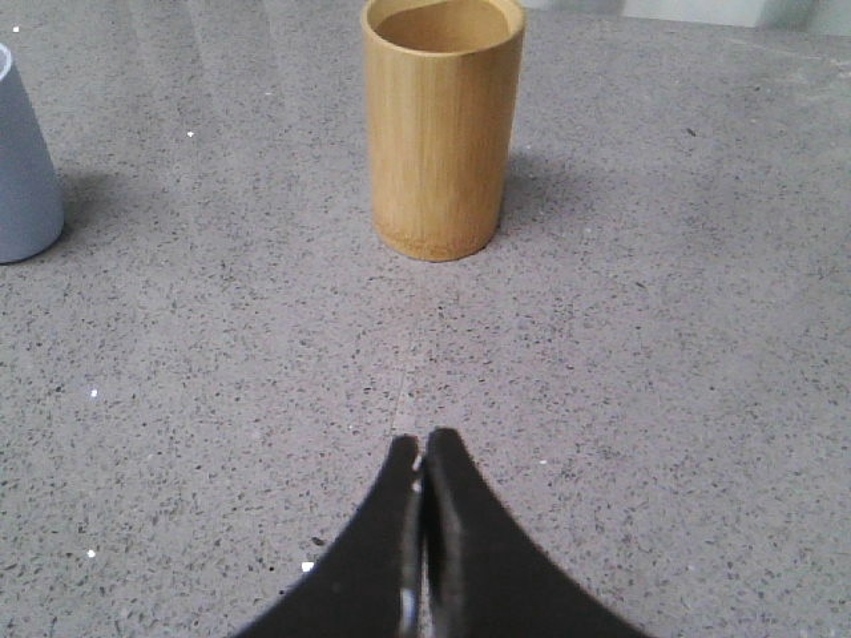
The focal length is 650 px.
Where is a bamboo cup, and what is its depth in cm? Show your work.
Location: (442, 122)
Edge pixels: (367, 130), (511, 130)
Apparent span = 511 - 367 = 144 px
Physical span ~ 7.6 cm
Distance = focal length * physical span / apparent span = 650 * 7.6 / 144 = 34.3 cm
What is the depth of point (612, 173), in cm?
45.3
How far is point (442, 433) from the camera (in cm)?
11.1
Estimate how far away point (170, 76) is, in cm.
52.7
